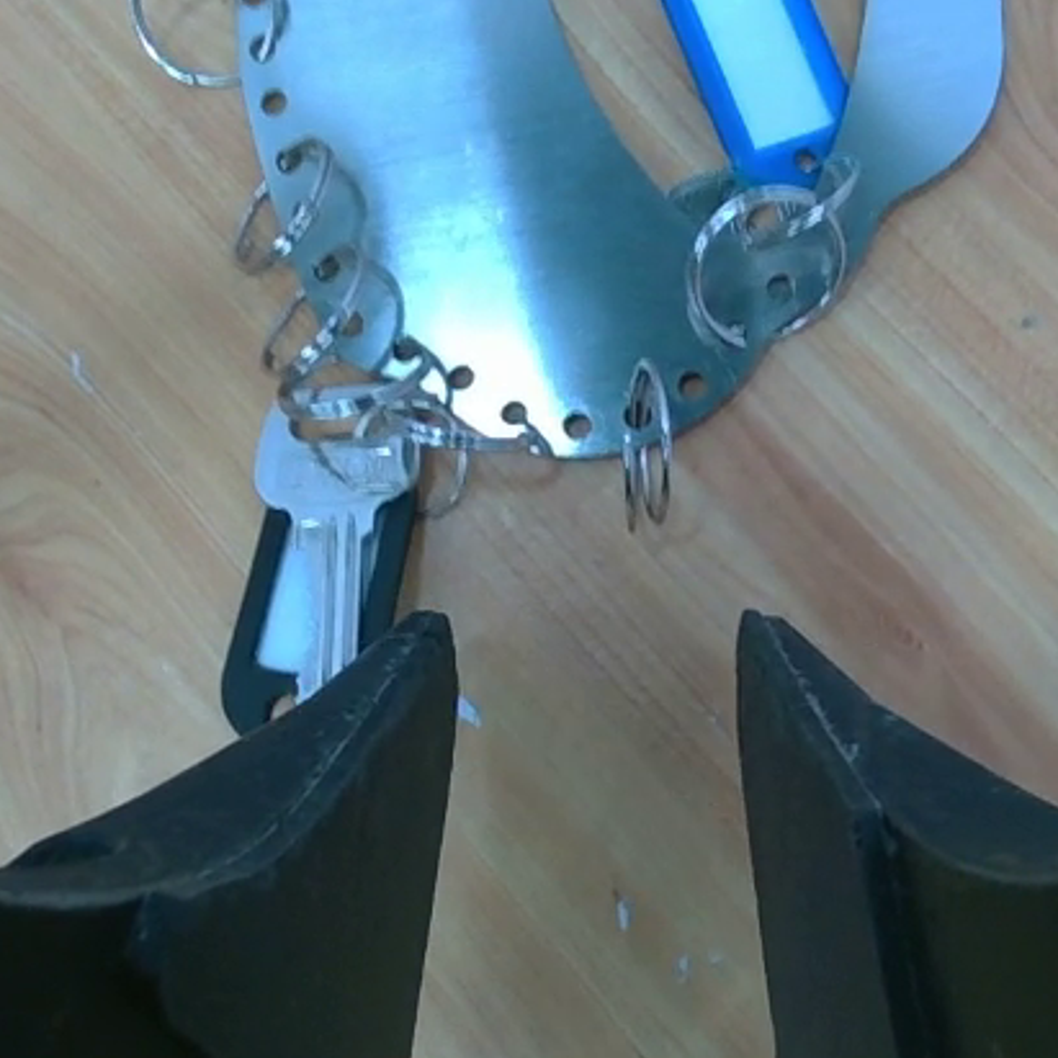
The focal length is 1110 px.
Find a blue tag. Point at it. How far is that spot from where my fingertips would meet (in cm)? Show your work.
Where the fingertips would meet: pixel (554, 648), depth ≈ 14.9 cm
Blue tag: pixel (742, 16), depth ≈ 16.3 cm
Forward = object depth − fingertip depth = 16.3 − 14.9 = 1.4 cm
Right of the fingertips ≈ 2.7 cm
Down from the fingertips ≈ -9.2 cm
Total distance = √(forward² + right² + down²) = √(1.4² + 2.7² + (-9.2)²) = 9.7 cm
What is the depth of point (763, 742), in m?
0.117
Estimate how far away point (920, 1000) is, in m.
0.061
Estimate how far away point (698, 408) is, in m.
0.161
